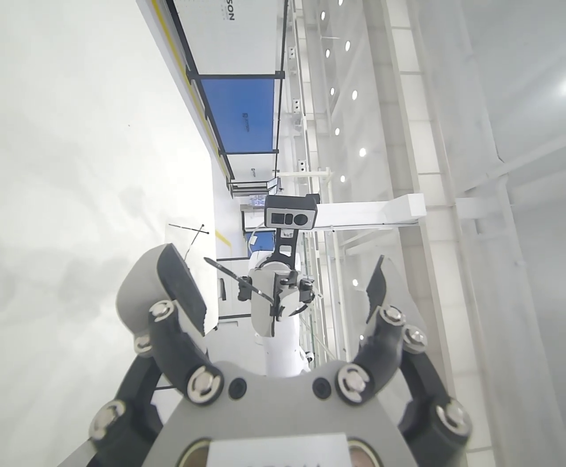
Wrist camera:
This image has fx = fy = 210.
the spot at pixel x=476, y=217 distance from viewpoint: 2775 millimeters
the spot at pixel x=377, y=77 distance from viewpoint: 4369 millimeters
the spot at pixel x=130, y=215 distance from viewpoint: 271 millimeters
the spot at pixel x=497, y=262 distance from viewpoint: 2490 millimeters
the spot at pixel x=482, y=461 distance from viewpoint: 2302 millimeters
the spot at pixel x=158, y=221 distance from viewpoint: 340 millimeters
